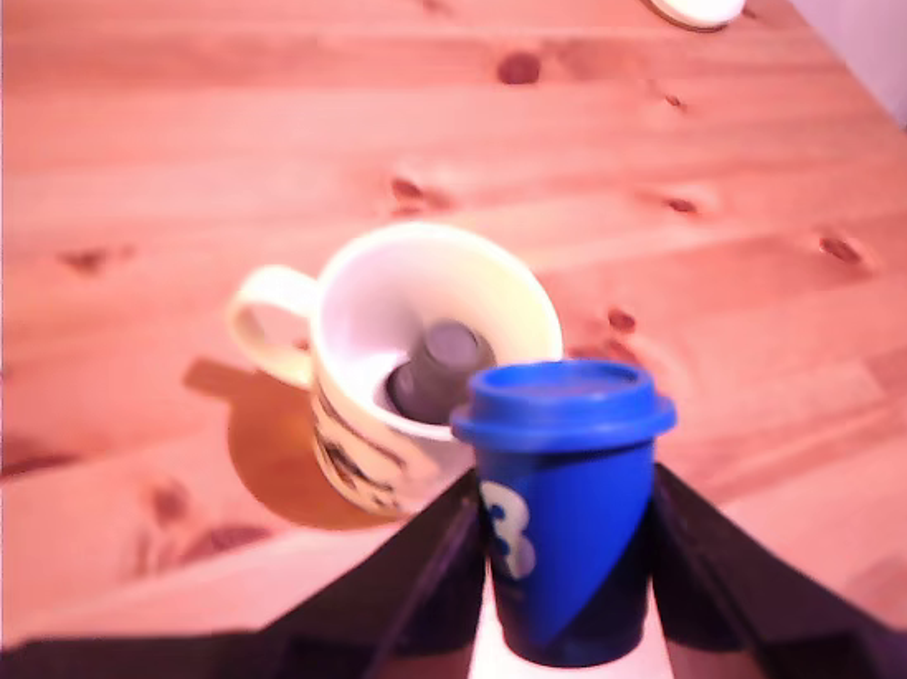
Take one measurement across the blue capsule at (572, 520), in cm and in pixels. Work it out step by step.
True span ~ 4.9 cm
Endpoints: (558, 362), (585, 665)
Span in pixels = sqrt((585 - 558)**2 + (665 - 362)**2) = 304 px
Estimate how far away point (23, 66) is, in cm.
35.4
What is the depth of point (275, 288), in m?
0.246
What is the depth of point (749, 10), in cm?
62.3
